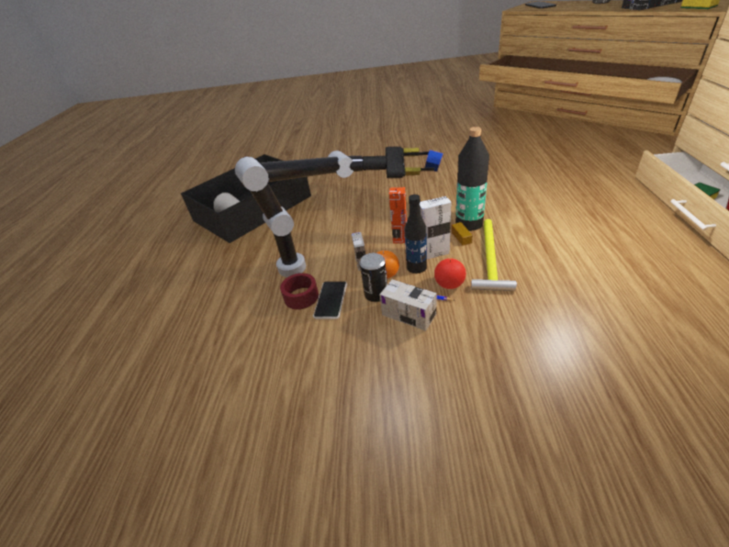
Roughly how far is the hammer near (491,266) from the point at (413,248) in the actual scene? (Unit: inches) 8.6 in
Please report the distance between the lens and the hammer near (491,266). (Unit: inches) 43.0 in
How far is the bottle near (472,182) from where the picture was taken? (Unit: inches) 45.8 in
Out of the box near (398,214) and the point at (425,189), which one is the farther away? The point at (425,189)
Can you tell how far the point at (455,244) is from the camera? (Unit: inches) 48.3 in
